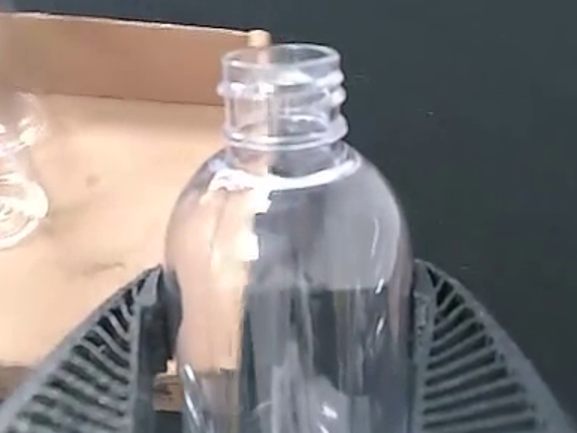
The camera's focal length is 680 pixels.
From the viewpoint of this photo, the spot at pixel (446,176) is 31.9 centimeters away.
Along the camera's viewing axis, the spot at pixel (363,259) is 10.6 centimeters out.
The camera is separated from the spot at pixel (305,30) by 36.6 centimeters.
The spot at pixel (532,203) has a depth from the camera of 31.3 centimeters.
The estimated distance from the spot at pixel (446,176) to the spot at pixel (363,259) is 22.3 centimeters.
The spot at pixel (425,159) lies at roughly 32.4 centimeters from the camera.
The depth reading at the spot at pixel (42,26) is 30.4 centimeters.
